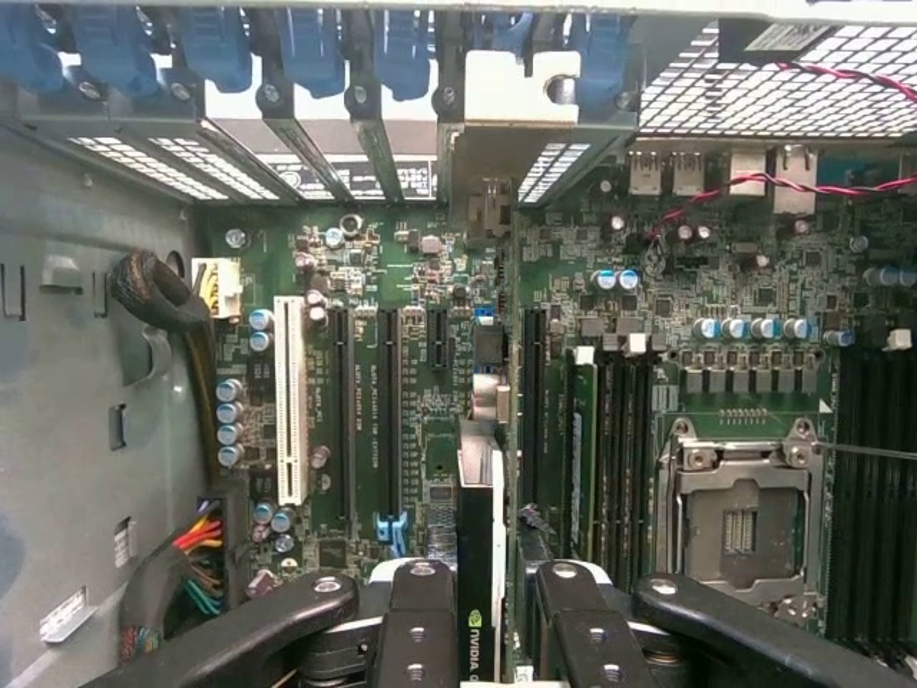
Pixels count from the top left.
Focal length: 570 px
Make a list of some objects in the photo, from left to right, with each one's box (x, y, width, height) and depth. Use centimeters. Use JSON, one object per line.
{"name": "black cable bundle", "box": [110, 249, 109, 235], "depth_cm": 17.5}
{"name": "black cable bundle", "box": [119, 500, 103, 164], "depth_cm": 18.5}
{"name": "green computer motherboard", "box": [202, 168, 715, 464], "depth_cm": 24.8}

